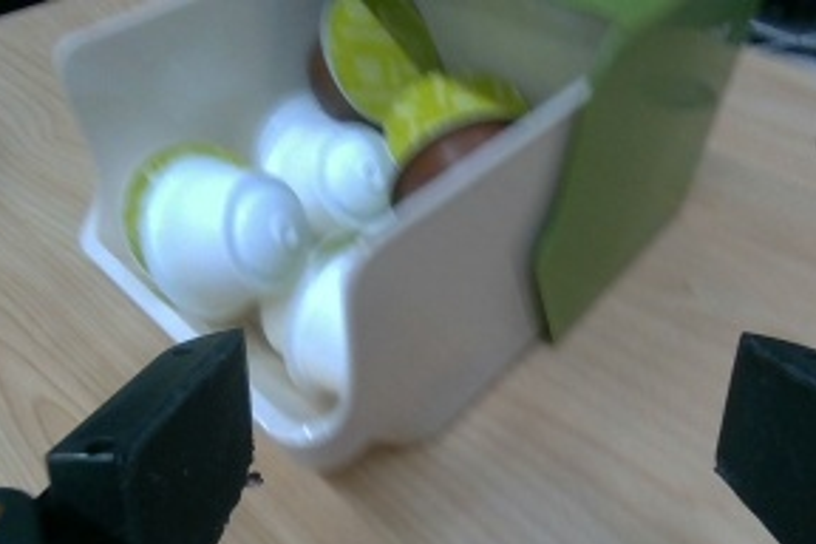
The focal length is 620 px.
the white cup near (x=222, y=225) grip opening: 5.1 cm
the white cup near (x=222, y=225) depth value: 18.1 cm
